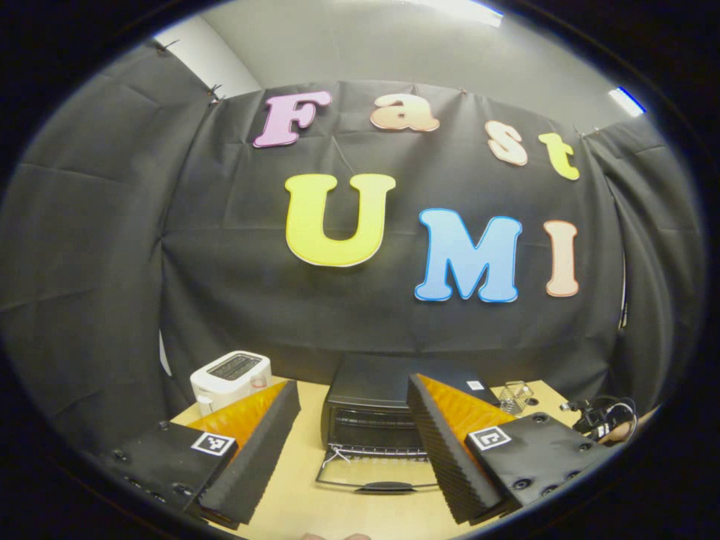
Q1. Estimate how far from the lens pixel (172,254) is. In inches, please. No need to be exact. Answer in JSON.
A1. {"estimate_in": 28}

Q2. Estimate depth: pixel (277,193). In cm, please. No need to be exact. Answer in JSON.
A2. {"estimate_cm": 77}

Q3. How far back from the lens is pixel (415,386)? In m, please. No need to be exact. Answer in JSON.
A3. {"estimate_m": 0.13}

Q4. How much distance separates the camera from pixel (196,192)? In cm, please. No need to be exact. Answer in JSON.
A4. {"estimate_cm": 74}

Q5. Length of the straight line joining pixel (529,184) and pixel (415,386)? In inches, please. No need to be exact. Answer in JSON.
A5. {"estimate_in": 39}

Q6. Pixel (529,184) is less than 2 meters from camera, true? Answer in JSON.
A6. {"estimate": true}

